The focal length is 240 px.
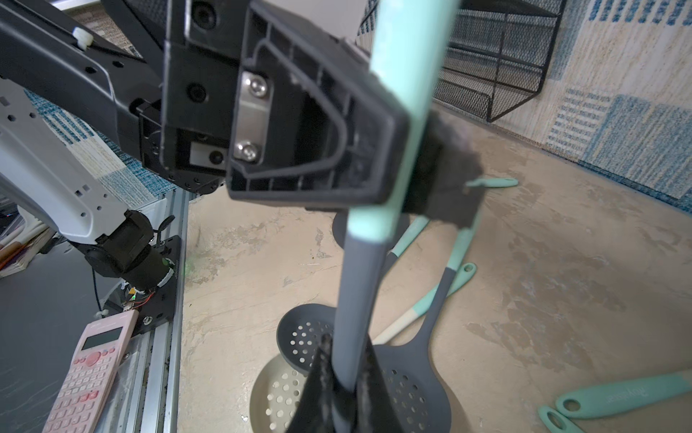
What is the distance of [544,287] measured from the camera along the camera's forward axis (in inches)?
12.28

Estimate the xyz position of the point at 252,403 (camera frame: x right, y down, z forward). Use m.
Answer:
(-0.104, 0.204, 0.280)

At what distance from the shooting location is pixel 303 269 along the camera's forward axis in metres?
0.415

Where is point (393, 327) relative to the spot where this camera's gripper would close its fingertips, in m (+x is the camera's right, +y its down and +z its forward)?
(0.067, 0.086, 0.221)

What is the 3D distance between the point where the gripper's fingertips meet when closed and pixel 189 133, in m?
0.110

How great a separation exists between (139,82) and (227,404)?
13.29 inches

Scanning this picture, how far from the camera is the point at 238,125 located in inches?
3.23

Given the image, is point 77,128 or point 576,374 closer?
point 576,374

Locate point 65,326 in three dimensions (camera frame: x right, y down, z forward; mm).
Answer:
(-506, 191, 443)

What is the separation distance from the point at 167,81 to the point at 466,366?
1.140 ft

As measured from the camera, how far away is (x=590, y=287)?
0.985ft

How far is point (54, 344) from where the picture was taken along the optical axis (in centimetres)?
42.2

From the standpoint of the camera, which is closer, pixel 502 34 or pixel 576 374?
pixel 576 374

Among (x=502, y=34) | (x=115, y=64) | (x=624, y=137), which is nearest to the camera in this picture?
(x=115, y=64)

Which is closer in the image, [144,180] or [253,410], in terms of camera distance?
[253,410]

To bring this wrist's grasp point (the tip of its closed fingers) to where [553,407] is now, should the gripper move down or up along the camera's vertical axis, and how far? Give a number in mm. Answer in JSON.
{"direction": "down", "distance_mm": 126}

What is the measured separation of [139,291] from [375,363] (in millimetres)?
533

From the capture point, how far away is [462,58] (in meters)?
0.586

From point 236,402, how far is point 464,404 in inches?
10.47

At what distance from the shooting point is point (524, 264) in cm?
33.6

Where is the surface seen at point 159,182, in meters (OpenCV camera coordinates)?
(-0.522, -0.085, 0.693)

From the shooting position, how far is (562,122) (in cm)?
45.7

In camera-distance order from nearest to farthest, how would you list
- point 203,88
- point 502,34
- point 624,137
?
point 203,88
point 624,137
point 502,34

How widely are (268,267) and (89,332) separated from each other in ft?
0.992

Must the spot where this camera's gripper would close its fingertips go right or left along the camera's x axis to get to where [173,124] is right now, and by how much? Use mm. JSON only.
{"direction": "left", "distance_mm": 71}

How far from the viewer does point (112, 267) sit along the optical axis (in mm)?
388

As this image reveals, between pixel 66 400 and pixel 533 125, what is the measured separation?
2.962 ft
